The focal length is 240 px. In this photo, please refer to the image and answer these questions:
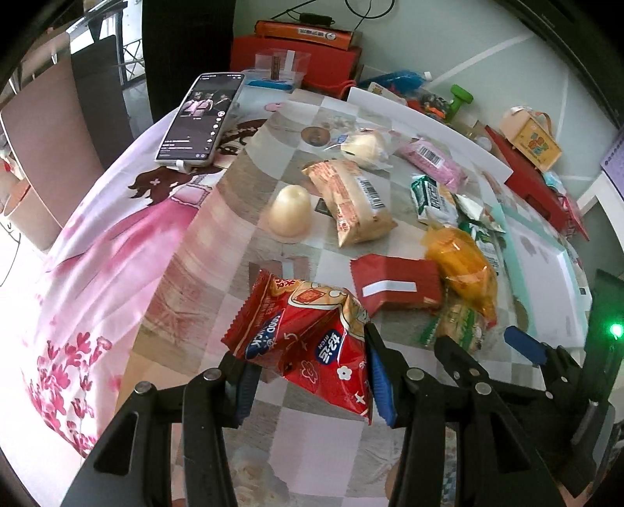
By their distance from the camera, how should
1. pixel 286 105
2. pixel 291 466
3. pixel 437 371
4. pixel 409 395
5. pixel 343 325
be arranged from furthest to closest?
1. pixel 286 105
2. pixel 437 371
3. pixel 291 466
4. pixel 343 325
5. pixel 409 395

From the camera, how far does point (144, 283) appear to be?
16.4 centimetres

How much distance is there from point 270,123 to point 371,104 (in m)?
0.242

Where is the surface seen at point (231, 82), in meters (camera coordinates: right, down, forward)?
(-0.108, -0.252, 0.240)

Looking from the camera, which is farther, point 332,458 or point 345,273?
point 345,273

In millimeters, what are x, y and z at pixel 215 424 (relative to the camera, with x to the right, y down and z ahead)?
(-28, 45, 55)

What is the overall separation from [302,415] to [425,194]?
25.0 centimetres

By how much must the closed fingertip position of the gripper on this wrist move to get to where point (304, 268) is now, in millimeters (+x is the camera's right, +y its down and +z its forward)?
(-6, -34, 69)

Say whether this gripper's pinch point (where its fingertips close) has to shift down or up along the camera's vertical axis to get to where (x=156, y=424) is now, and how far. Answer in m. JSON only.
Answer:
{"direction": "down", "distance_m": 0.017}

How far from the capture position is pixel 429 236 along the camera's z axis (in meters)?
0.194

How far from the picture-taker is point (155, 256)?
17.5 cm

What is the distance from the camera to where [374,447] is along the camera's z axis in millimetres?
140

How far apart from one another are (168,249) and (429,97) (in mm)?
724

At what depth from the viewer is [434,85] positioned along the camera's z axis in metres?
0.500

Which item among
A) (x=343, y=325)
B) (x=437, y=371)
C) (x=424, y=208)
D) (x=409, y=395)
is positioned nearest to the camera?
(x=409, y=395)

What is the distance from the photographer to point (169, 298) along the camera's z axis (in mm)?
130

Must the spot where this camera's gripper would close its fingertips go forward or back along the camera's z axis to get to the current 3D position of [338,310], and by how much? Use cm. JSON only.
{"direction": "back", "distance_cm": 3.7}

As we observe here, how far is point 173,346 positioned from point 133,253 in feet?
0.348

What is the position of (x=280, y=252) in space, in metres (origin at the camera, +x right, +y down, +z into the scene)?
(-0.026, -0.013, 0.201)

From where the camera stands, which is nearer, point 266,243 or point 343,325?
point 343,325

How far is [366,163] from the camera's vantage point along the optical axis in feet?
0.832

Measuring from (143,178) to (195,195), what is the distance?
0.082 meters

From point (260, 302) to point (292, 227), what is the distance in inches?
4.58

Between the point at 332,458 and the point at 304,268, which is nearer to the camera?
the point at 332,458

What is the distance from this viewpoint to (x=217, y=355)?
0.482ft

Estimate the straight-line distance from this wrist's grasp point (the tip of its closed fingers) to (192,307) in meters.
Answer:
0.082

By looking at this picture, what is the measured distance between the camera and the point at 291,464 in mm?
126
